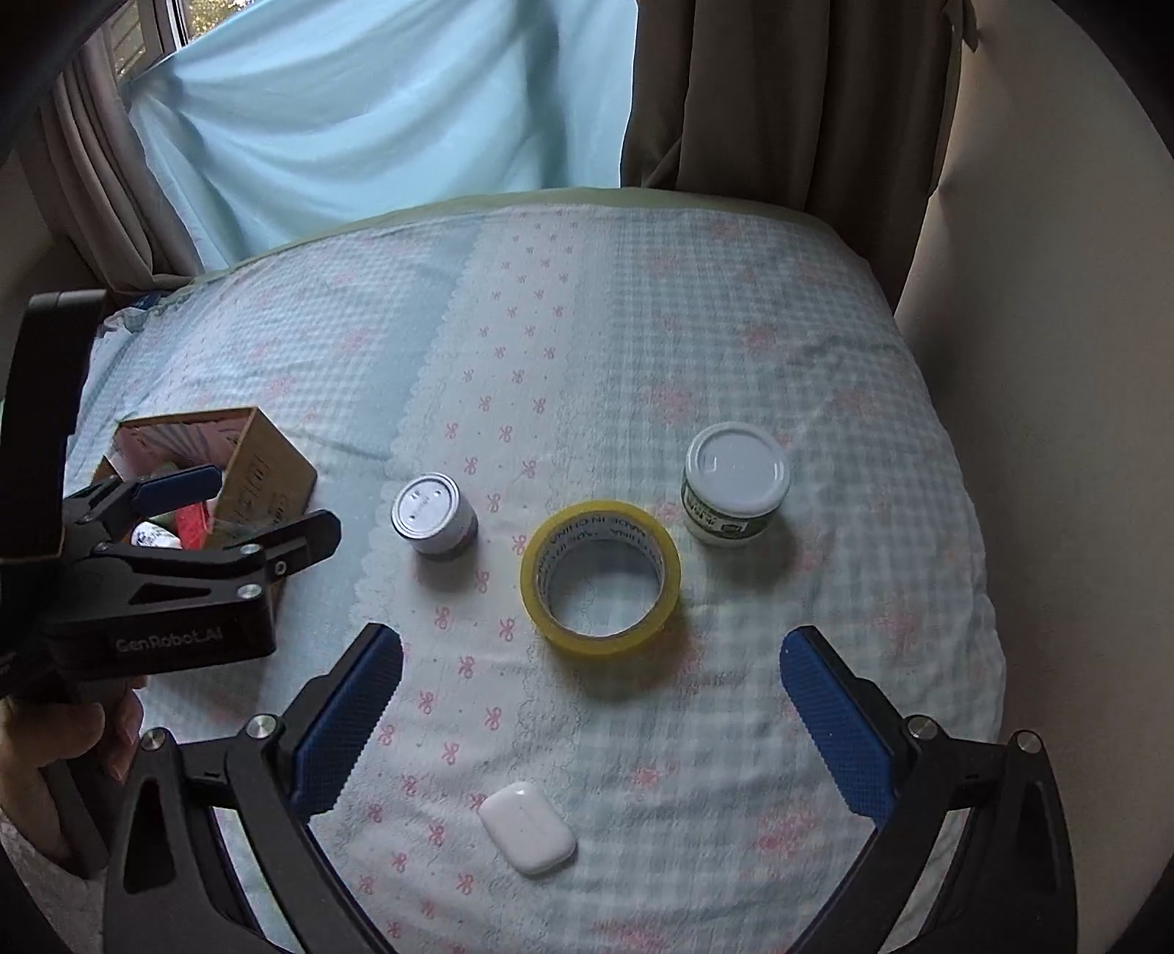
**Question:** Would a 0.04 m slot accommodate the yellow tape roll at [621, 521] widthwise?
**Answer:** no

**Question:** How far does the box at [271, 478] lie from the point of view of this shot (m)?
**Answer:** From where the picture was taken, the box at [271, 478] is about 0.288 m away.

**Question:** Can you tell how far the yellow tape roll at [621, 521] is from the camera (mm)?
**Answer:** From the viewpoint of this photo, the yellow tape roll at [621, 521] is 275 mm away.

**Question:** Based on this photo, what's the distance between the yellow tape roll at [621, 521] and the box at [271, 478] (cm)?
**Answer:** The distance separating the yellow tape roll at [621, 521] and the box at [271, 478] is roughly 27.0 cm.

